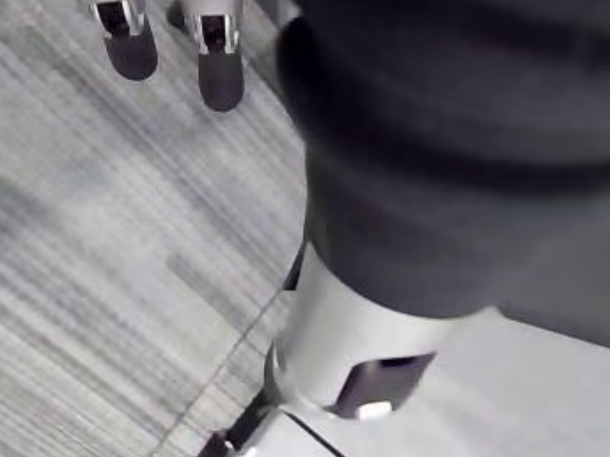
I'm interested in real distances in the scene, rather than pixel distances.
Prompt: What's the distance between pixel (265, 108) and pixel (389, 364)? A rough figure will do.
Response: around 624 mm

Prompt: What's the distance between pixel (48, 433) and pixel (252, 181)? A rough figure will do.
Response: around 365 mm

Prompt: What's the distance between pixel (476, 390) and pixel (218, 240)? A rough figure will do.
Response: around 333 mm

